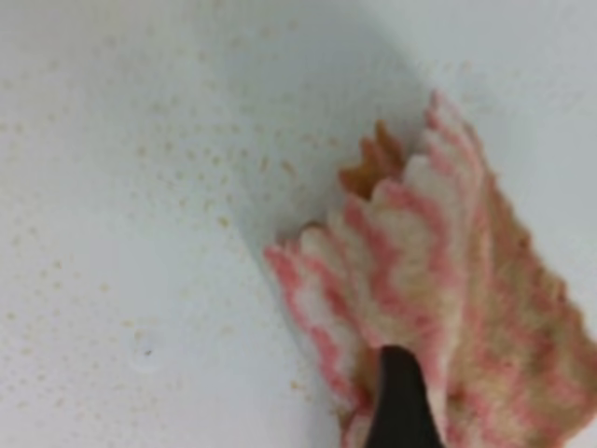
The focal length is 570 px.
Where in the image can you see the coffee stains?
[225, 221]

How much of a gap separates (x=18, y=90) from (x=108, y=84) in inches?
0.88

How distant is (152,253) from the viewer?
15.4cm

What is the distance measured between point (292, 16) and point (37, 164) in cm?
7.6

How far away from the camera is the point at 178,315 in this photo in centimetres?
15.7

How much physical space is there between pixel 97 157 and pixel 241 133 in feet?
0.125

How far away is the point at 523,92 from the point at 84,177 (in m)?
0.122

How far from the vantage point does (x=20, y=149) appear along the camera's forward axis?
0.483 feet

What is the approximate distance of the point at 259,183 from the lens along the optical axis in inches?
6.08

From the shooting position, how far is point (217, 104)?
15.0 cm

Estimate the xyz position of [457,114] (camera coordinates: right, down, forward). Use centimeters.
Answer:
(4.7, -3.5, 15.7)

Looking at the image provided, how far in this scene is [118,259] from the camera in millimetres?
153

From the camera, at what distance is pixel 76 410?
0.517 feet

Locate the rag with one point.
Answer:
[448, 281]

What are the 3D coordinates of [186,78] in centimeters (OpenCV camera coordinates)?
(-2.7, -4.2, 14.8)

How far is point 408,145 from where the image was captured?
0.157 metres
